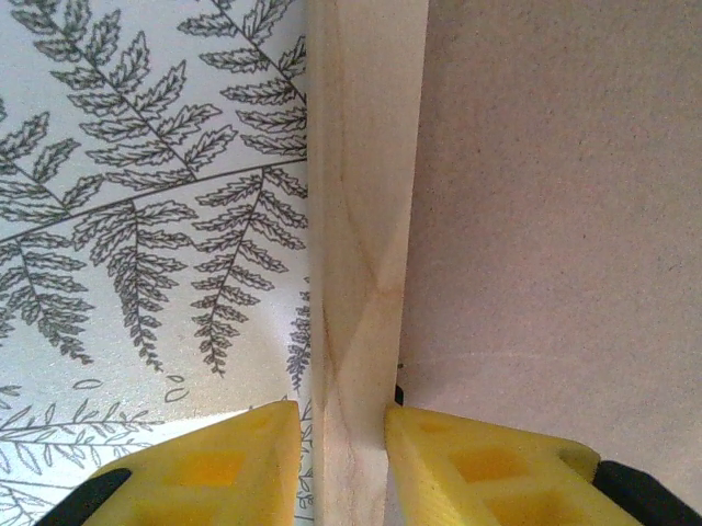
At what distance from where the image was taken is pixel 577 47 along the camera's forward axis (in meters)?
0.082

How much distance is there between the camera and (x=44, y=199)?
0.070 metres

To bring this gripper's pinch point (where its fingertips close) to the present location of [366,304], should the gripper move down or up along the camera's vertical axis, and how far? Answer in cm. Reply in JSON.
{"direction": "up", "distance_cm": 2.6}

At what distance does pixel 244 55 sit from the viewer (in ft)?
0.226

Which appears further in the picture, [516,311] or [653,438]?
[653,438]

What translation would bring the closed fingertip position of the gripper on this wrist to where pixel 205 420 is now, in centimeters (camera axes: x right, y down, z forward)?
(-3.6, 0.1, 0.3)

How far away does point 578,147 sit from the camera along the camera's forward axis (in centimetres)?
9.0

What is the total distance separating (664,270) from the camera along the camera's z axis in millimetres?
109

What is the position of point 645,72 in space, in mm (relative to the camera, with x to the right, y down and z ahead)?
(60, -39, 87)

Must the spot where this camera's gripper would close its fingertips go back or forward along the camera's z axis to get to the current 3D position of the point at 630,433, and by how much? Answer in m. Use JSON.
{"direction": "forward", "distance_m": 0.041}

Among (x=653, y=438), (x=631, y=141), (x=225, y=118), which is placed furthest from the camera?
(x=653, y=438)

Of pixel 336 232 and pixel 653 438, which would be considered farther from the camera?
pixel 653 438

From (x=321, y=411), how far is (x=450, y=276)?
0.042 meters

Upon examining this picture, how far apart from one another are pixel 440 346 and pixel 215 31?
8.0cm

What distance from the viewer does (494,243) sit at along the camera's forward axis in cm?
9.5

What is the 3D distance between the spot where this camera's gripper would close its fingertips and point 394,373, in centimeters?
1.2

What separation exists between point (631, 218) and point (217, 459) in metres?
0.103

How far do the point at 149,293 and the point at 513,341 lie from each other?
0.085 metres

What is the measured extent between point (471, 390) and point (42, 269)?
99mm

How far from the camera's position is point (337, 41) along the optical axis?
0.070 meters

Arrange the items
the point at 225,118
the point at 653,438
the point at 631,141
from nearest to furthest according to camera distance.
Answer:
the point at 225,118 < the point at 631,141 < the point at 653,438

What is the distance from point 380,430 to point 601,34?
0.095 m

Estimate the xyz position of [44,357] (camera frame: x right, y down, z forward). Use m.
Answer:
(-0.059, 0.018, 0.080)

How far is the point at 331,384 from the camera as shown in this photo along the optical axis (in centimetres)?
9.4

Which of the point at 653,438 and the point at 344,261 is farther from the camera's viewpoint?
the point at 653,438

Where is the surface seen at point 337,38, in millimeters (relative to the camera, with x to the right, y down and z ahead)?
(-3, -37, 70)

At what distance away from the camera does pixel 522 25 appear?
0.077 m
